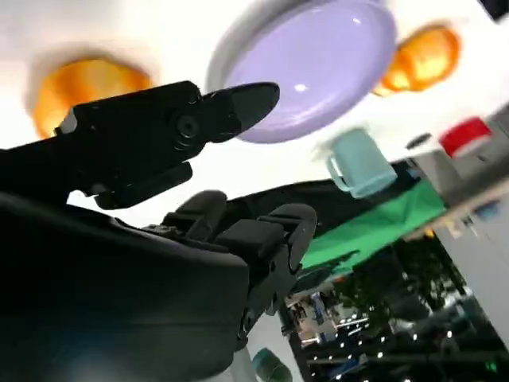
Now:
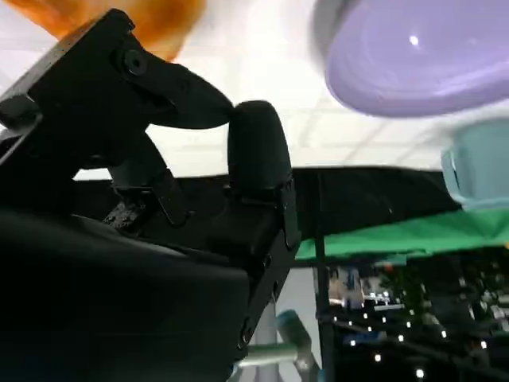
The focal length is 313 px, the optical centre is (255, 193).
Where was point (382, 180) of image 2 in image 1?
[305, 200]
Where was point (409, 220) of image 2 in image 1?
[337, 228]
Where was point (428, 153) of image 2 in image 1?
[322, 165]
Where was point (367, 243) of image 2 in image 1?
[309, 256]
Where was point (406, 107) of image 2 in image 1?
[286, 133]
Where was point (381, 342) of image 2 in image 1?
[363, 365]
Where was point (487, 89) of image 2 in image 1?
[330, 112]
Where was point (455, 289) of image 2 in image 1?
[401, 283]
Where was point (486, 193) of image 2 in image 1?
[362, 179]
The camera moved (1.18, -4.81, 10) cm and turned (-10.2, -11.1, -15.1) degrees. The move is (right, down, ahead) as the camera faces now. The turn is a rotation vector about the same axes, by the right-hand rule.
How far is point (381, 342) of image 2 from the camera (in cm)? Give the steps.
Match in image 1: (363, 365)
Lens distortion: small
Without the rotation = (363, 365) rotated by (10.2, 11.1, 15.1) degrees = (380, 337)
Shift in y = 337 - 342 = -5 px, too small to triangulate
Depth by eye ~ 538.1 cm
